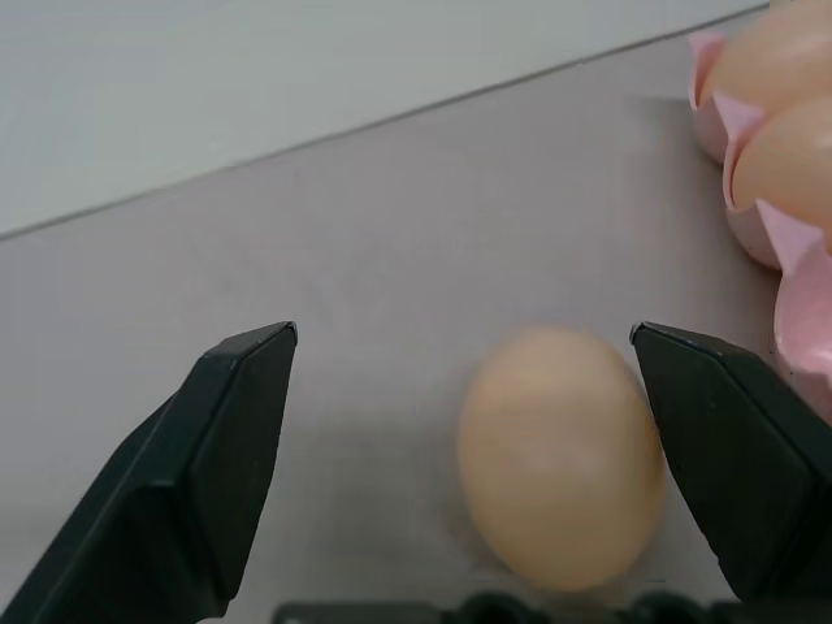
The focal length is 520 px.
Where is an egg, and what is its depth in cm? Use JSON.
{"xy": [559, 456], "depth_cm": 8.3}
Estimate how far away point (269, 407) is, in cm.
8.3
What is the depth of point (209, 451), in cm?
6.2
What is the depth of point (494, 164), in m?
0.171
